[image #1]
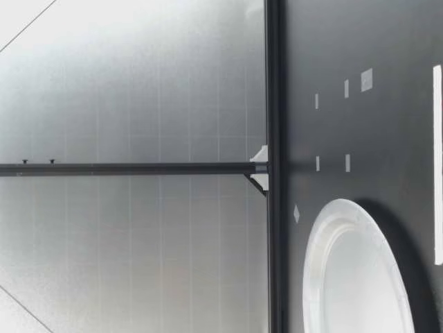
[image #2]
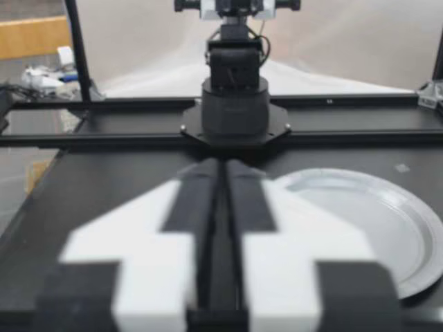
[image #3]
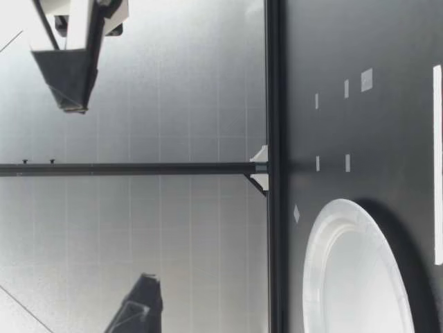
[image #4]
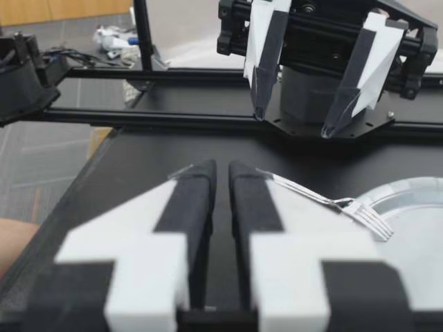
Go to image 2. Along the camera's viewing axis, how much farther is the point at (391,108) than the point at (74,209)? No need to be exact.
11in.
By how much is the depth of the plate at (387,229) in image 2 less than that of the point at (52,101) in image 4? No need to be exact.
6in.
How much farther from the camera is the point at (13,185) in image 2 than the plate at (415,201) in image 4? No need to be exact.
59in.
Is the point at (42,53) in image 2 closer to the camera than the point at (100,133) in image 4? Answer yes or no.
No.
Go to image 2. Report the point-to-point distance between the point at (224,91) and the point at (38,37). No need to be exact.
129in.
